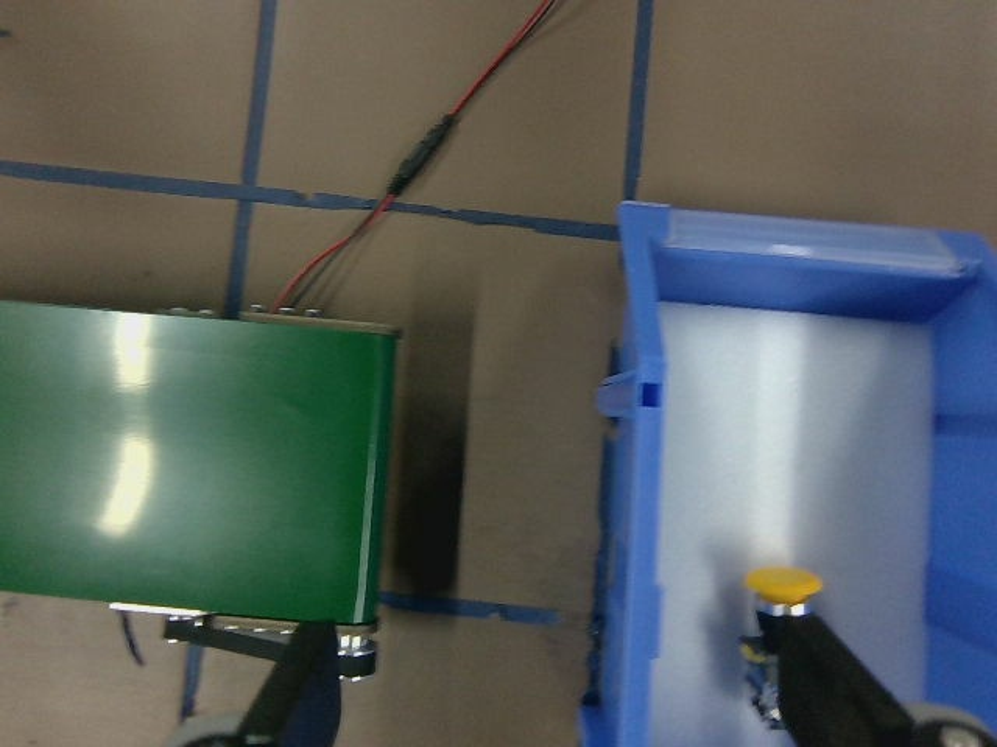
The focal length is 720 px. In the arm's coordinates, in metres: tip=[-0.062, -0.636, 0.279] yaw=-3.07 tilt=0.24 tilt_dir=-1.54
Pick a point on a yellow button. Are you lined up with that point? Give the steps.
Yellow button: pixel (776, 584)
Where the gripper would land: (520, 526)
Offset right in the picture ≈ 0.132 m
Offset up in the picture ≈ -0.028 m
Picture right, in the arm's axes = (cos(yaw), sin(yaw)) = (cos(-3.07), sin(-3.07)) = (-0.997, -0.072)
Picture up, in the arm's axes = (-sin(yaw), cos(yaw)) = (0.072, -0.997)
Move = offset right · picture right + offset up · picture up = 0.132 · (-0.997, -0.072) + (-0.028) · (0.072, -0.997) = (-0.134, 0.018) m
Target = tip + move = (-0.062, -0.636) + (-0.134, 0.018) = (-0.196, -0.618) m
Distance to move = √((-0.134)² + 0.018²) = 0.135 m
Lined up (within 0.02 m)? 0.135 ≥ 0.02, so no
